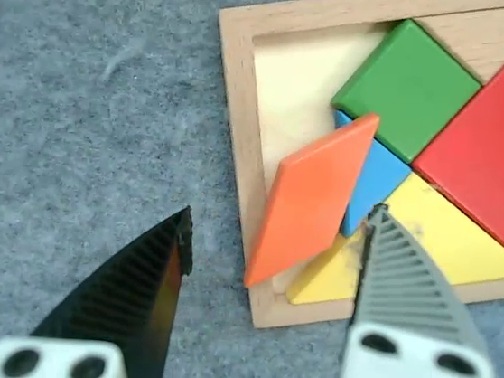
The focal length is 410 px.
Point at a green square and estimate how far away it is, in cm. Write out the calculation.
Position in the image: (405, 83)
Edges: (368, 57), (443, 128)
Apparent span = √((443 − 368)² + (128 − 57)²) = 103 px
Physical span ≈ 3.5 cm
Depth = focal length × physical span ÷ apparent span = 410 × 3.5 ÷ 103 = 13.9 cm
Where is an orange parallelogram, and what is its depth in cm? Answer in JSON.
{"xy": [310, 198], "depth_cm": 14.0}
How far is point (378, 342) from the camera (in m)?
0.075
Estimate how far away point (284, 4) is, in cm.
13.0
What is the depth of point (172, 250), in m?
0.113
